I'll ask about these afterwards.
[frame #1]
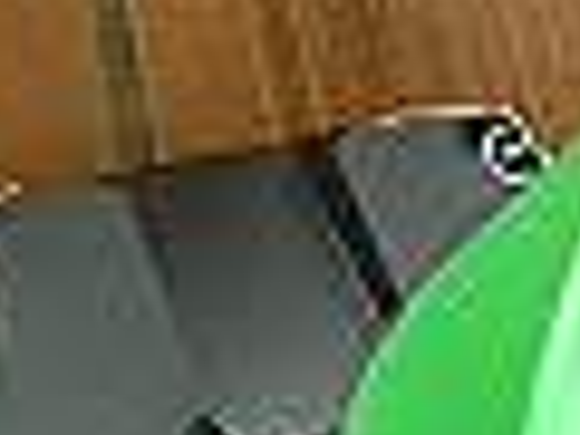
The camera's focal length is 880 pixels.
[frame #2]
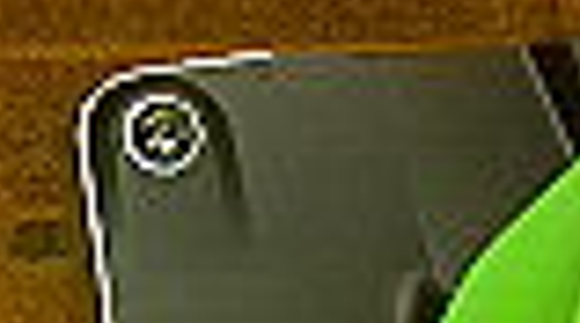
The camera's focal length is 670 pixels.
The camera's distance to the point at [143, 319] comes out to forty-three centimetres.
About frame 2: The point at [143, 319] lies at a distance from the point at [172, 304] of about two centimetres.
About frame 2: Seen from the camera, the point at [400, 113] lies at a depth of fifty-two centimetres.
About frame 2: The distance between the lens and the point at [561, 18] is ninety-four centimetres.
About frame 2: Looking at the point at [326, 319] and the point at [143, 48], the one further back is the point at [143, 48].
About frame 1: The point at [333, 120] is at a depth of one hundred eleven centimetres.
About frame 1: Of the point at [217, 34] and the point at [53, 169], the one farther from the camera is the point at [217, 34].
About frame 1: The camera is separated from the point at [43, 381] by fifty-four centimetres.
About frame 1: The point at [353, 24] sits one hundred seventeen centimetres from the camera.
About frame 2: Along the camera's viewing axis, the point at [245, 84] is fifty centimetres out.
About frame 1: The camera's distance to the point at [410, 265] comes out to seventy centimetres.
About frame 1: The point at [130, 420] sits fifty-six centimetres from the camera.
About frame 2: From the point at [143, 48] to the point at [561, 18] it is fifty-eight centimetres.
